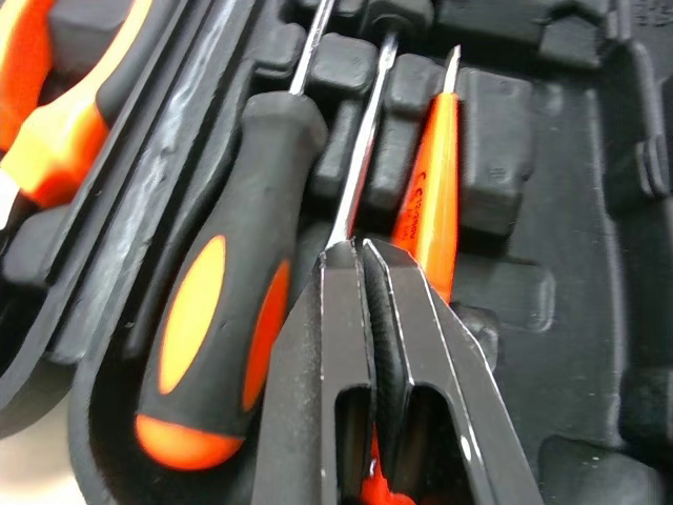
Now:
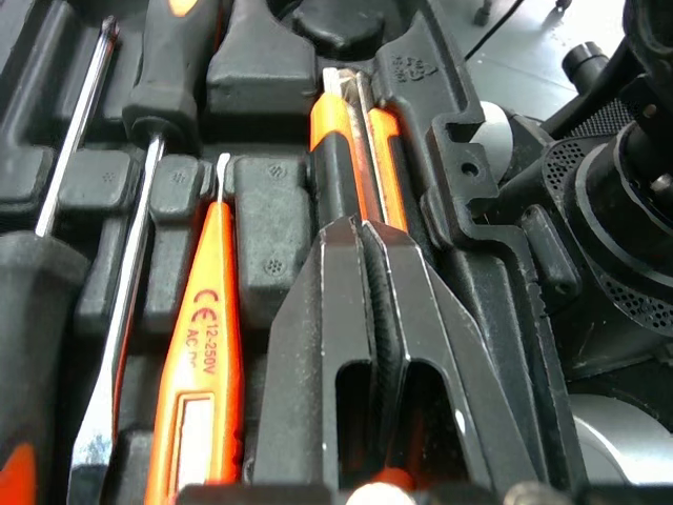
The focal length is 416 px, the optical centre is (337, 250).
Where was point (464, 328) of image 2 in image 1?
on the gripper
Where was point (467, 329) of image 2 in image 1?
on the gripper
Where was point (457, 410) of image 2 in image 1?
on the gripper
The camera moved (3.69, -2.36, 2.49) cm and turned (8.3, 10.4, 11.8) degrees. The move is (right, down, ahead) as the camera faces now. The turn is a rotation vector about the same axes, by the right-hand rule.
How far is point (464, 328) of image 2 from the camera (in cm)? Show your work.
Same point in image 1: it moves with the camera, so can't triangulate
Depth by eye: about 6.4 cm
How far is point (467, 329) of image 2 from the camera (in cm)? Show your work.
Same point in image 1: it moves with the camera, so can't triangulate
Depth by eye: about 6.4 cm
